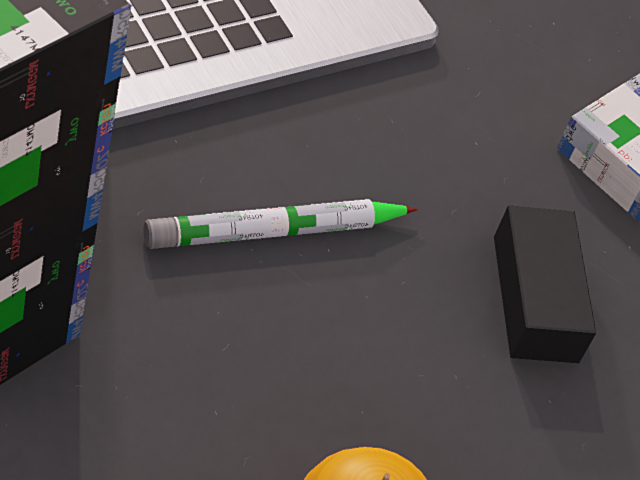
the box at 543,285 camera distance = 80.6 cm
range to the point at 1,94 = 58.5 cm
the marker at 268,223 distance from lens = 81.5 cm
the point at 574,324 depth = 79.5 cm
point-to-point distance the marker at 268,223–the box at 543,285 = 13.5 cm
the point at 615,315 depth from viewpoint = 84.0 cm
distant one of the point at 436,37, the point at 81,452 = the point at 436,37
